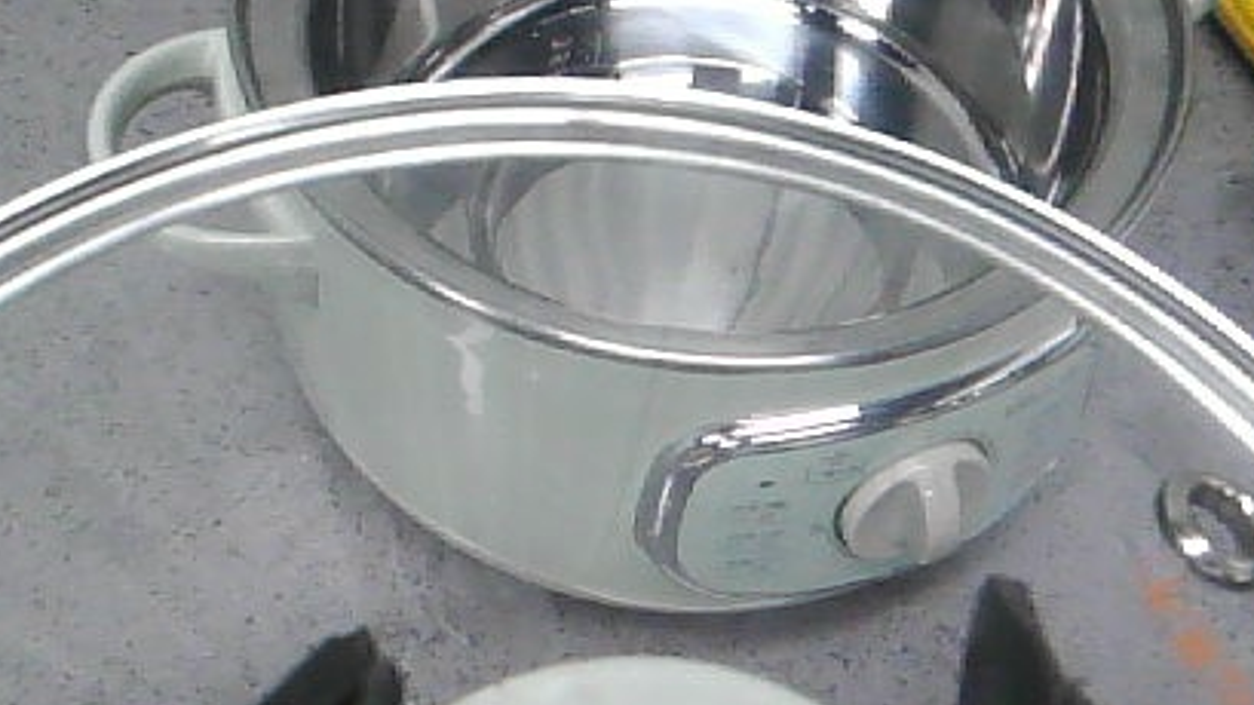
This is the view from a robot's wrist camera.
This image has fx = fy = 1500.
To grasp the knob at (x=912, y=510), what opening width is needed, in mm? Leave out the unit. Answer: 38
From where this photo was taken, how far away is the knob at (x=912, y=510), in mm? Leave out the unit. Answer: 349
